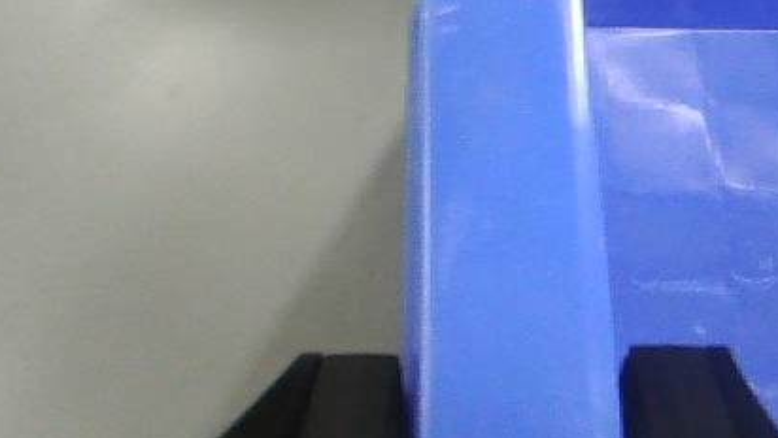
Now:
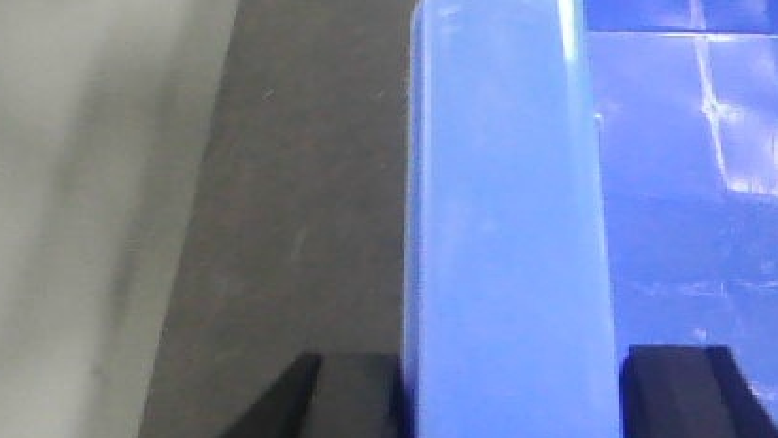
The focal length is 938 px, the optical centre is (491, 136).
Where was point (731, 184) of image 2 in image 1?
[730, 180]
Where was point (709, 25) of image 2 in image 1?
[711, 21]
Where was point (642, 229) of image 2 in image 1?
[641, 226]
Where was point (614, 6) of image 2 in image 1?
[619, 3]
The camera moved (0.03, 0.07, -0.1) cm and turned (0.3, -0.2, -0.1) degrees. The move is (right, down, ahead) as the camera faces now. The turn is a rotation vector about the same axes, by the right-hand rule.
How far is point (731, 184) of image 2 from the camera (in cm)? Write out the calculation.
Match in image 1: (730, 180)
Lens distortion: small
Corrected for the turn = (730, 180) rotated by (-0.3, 0.2, 0.1) degrees = (733, 185)
Disparity in x = 733 - 731 = 2 px, too small to triangulate
Depth by eye ≈ 30.6 cm
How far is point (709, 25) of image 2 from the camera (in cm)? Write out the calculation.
Match in image 1: (711, 21)
Lens distortion: small
Corrected for the turn = (711, 21) rotated by (-0.3, 0.2, 0.1) degrees = (715, 26)
Disparity in x = 715 - 709 = 6 px, too small to triangulate
Depth by eye ≈ 33.0 cm
